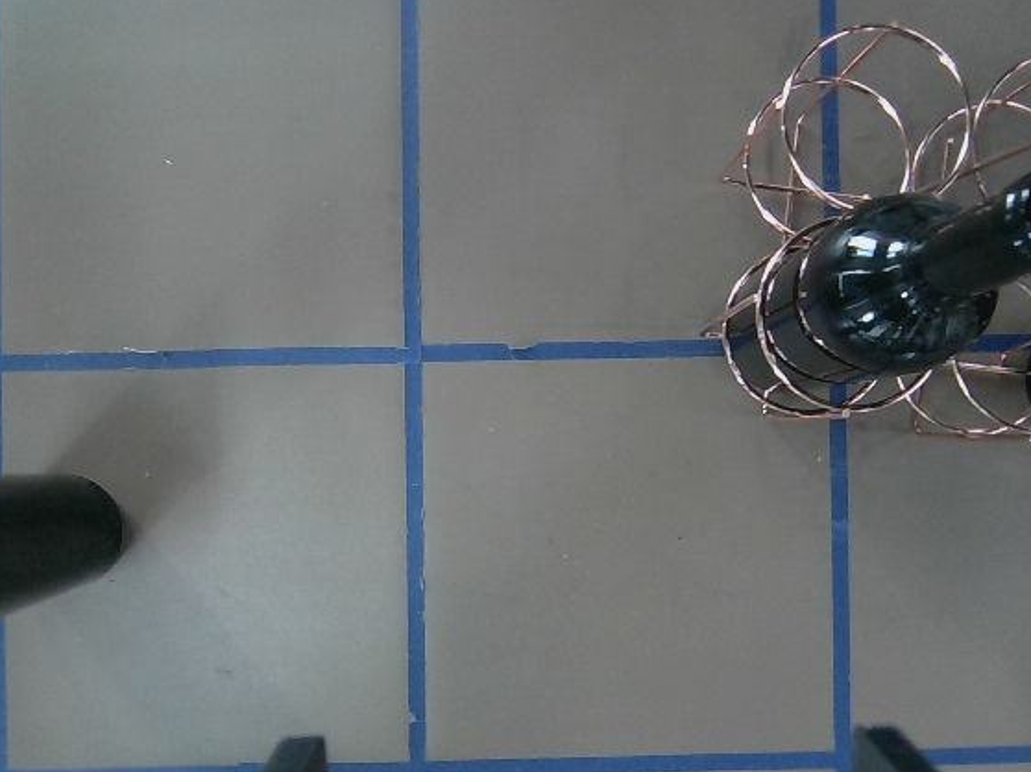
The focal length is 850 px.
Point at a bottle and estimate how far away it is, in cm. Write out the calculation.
Position in the image: (891, 290)
Opposite edges: (923, 194), (952, 355)
Apparent span = sqrt((952 - 923)^2 + (355 - 194)^2) = 164 px
Real span: about 6.4 cm
Distance from the camera = focal length * real span / apparent span = 850 * 6.4 / 164 = 33.2 cm
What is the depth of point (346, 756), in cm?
48.7
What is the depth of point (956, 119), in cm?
49.1
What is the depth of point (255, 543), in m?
0.488
